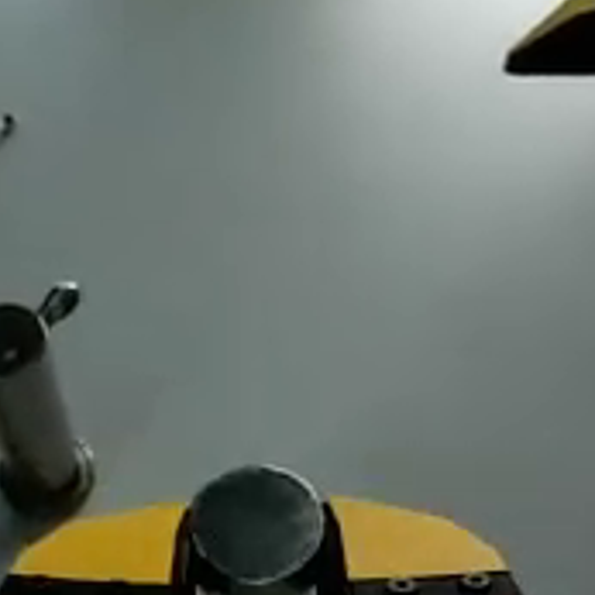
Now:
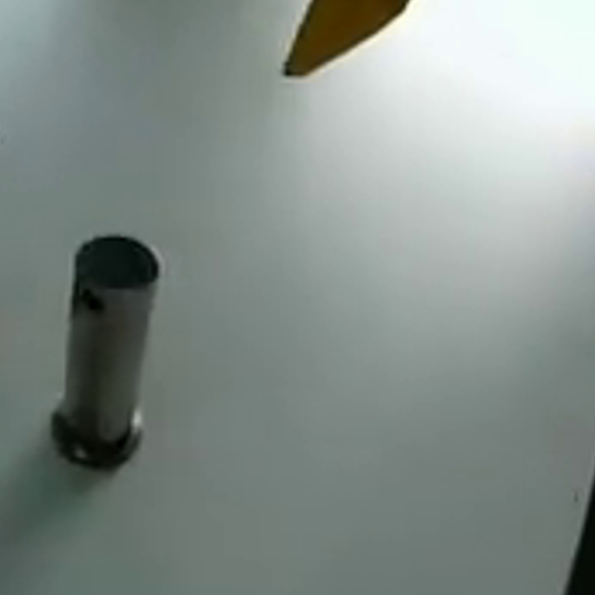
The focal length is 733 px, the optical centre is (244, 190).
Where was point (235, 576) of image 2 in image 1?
out of view
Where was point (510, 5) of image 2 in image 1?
out of view
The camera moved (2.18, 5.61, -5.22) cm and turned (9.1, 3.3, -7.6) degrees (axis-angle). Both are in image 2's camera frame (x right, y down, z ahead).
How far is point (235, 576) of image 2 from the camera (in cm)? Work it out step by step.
In image 1: out of view, so can't triangulate
Depth by eye ≈ 17.0 cm
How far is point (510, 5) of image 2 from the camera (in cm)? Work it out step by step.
In image 1: out of view, so can't triangulate
Depth by eye ≈ 74.8 cm
